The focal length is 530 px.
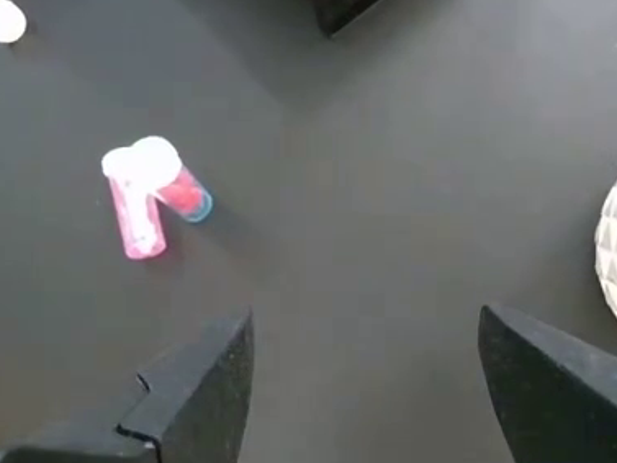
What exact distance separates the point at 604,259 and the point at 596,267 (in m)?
0.020

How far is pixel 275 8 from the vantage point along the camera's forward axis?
1.191 feet

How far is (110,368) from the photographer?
0.302 metres

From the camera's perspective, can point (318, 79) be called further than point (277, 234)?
Yes

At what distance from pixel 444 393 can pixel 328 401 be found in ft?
0.193

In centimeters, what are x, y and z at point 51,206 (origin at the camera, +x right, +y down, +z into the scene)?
(-16.4, -1.6, 34.6)

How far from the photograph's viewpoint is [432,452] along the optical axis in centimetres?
25.4

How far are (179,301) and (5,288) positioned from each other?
116mm

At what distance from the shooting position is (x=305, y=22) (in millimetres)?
355

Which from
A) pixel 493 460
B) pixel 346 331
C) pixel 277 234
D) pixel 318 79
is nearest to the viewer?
pixel 493 460

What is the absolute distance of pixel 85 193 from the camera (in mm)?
344

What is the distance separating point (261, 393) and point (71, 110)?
0.233 m

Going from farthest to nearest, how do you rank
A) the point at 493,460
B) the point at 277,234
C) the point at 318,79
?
1. the point at 318,79
2. the point at 277,234
3. the point at 493,460

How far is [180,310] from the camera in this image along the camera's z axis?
1.002ft

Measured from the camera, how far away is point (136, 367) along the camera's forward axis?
0.299 metres

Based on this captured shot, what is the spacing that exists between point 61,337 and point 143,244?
2.93 inches

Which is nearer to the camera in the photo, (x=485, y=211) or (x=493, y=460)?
(x=493, y=460)

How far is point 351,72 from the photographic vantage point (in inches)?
13.19

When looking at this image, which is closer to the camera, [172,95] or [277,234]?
[277,234]

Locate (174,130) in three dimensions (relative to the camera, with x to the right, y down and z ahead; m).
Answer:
(-0.086, -0.065, 0.347)

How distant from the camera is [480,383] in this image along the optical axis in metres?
0.260

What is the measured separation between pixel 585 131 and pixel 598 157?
0.017m

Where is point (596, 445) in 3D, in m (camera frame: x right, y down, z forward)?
(0.037, 0.028, 0.067)
